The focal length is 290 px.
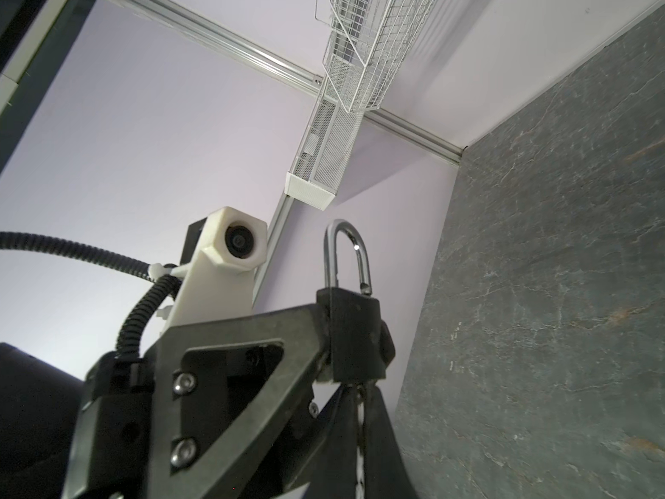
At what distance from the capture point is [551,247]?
0.355 meters

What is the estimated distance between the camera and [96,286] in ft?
2.127

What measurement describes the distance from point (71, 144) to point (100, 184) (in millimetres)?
103

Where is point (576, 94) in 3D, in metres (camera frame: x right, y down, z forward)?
(0.369, -0.219, 0.391)

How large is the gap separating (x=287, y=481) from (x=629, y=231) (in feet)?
1.216

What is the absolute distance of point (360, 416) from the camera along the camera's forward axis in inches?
3.21

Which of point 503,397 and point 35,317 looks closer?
point 503,397

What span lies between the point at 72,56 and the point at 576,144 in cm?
101.3

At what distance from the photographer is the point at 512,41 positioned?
450 mm

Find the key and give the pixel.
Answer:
(360,444)

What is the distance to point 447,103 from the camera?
62.9 centimetres

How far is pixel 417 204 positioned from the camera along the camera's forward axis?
0.756 metres

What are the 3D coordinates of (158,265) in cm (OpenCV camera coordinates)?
(-10.9, 0.9, 19.3)

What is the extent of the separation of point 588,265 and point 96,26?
3.440 ft

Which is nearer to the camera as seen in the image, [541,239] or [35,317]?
[541,239]

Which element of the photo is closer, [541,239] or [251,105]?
[541,239]

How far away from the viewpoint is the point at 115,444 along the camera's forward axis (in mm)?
110

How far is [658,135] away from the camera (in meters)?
0.264
